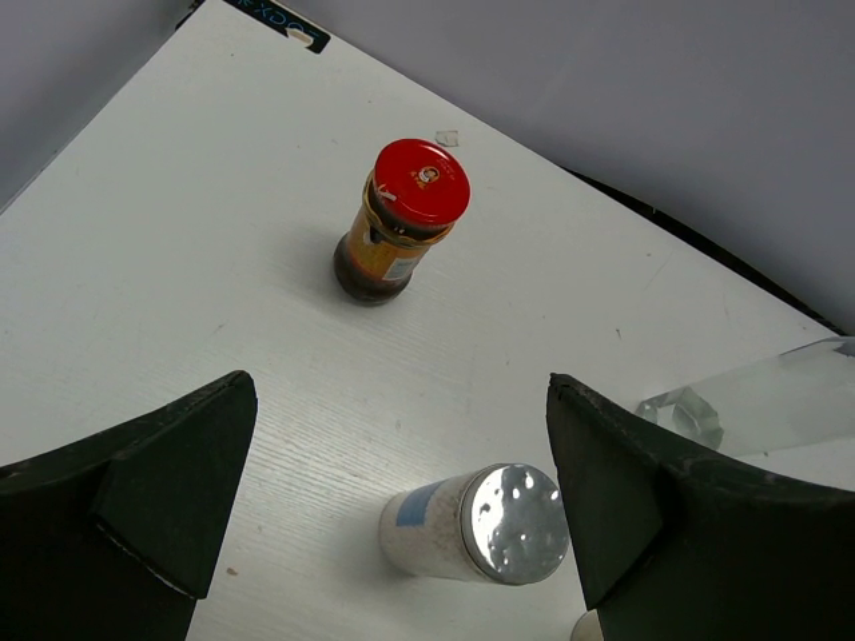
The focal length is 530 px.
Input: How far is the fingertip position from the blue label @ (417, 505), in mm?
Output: 193mm
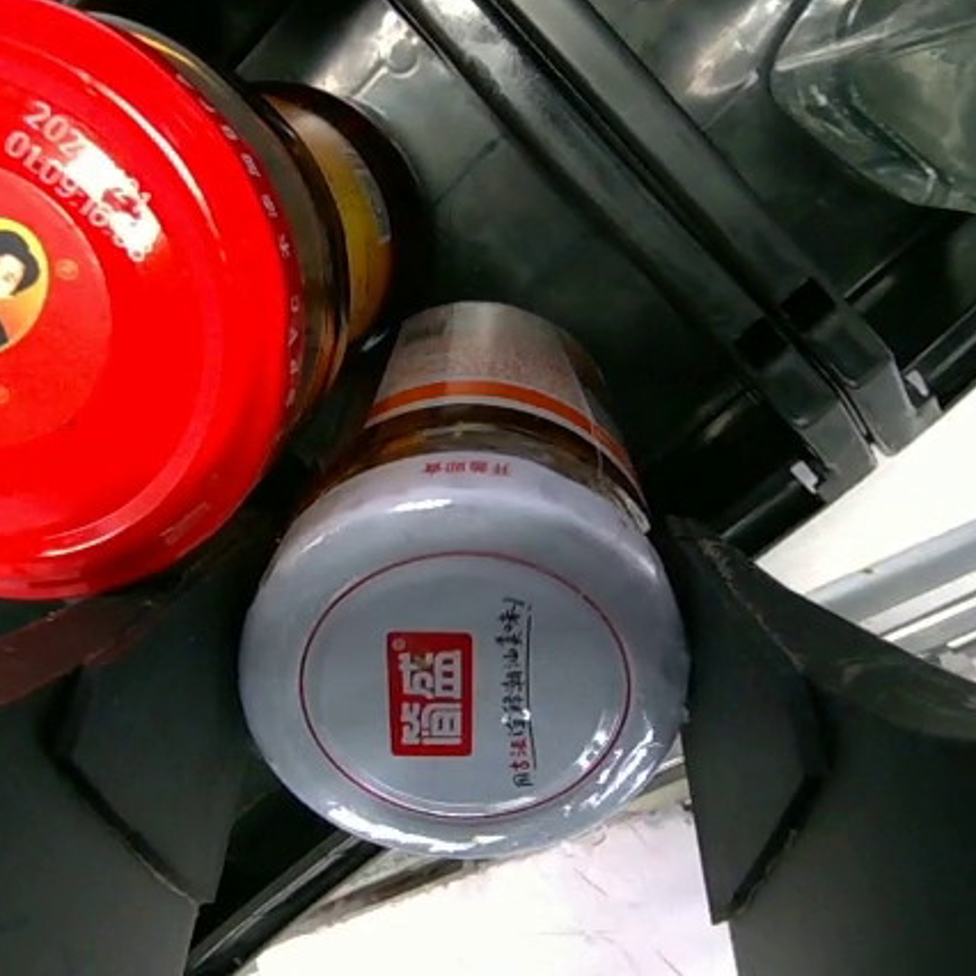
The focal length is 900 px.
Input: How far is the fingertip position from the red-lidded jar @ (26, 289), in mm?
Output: 79mm
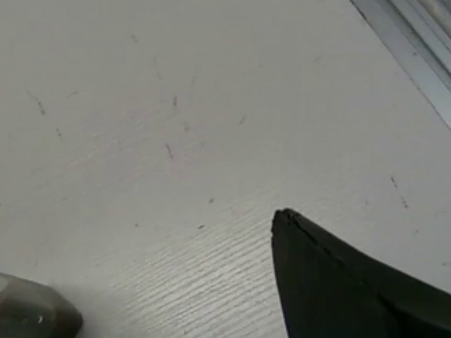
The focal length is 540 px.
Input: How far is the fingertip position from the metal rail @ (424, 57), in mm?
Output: 353mm
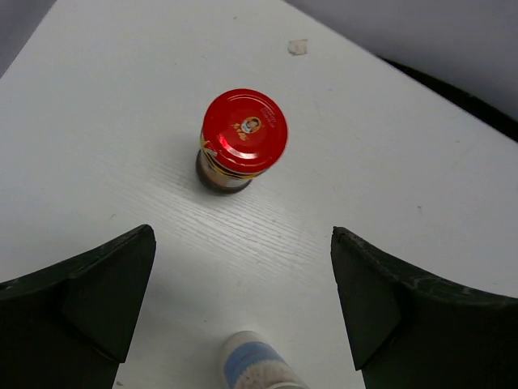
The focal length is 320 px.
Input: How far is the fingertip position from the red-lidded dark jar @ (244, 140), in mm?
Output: 104mm
